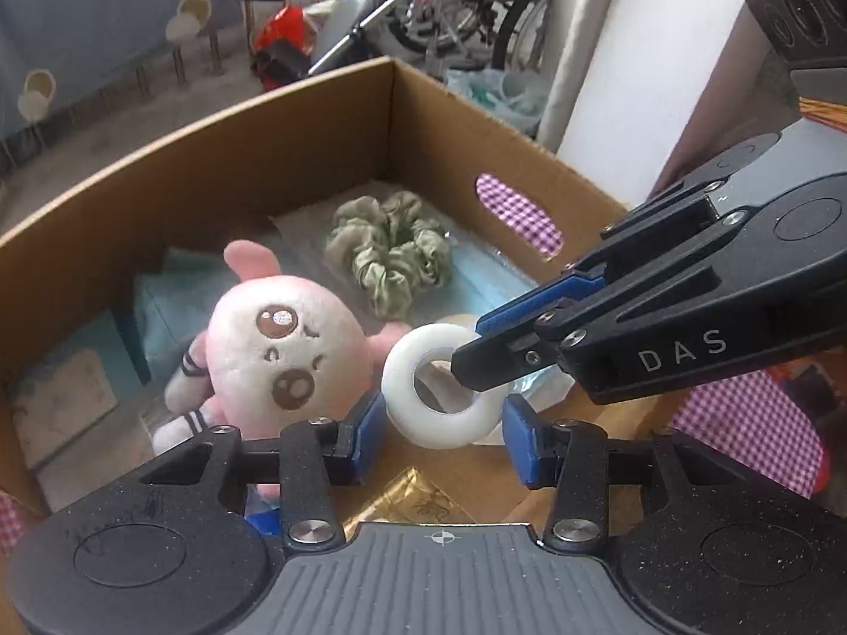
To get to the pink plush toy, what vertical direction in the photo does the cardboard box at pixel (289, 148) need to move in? down
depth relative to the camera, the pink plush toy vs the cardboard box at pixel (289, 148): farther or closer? closer
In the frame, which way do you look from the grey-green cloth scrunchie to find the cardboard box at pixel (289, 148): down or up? up
